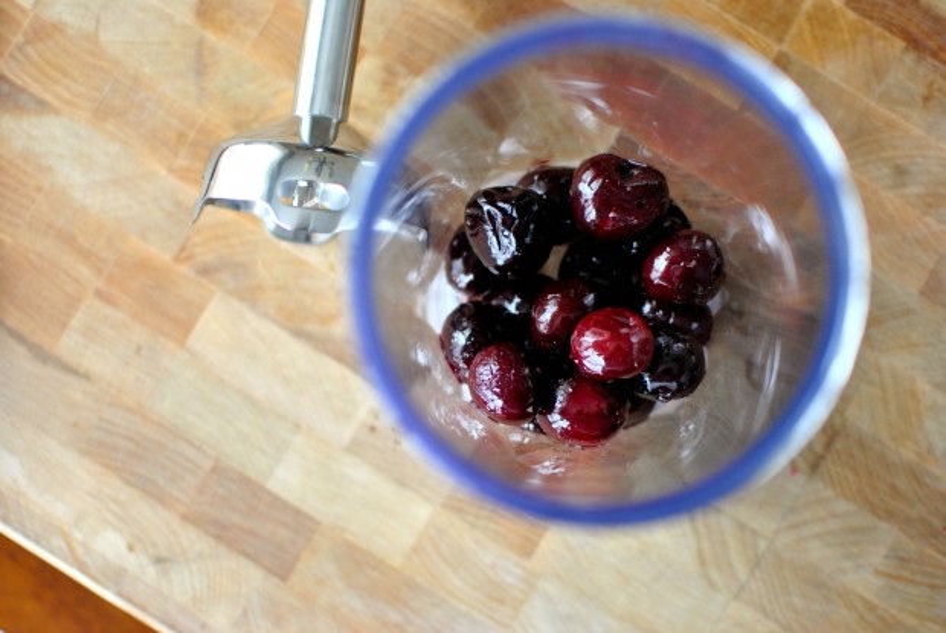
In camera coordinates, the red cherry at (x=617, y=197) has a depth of 28.1 centimetres.
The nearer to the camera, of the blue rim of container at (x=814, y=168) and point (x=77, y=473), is the blue rim of container at (x=814, y=168).
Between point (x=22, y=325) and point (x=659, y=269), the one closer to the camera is point (x=659, y=269).
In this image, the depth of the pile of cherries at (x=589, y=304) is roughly 28.5 centimetres.
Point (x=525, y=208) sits 28.5 centimetres from the camera.
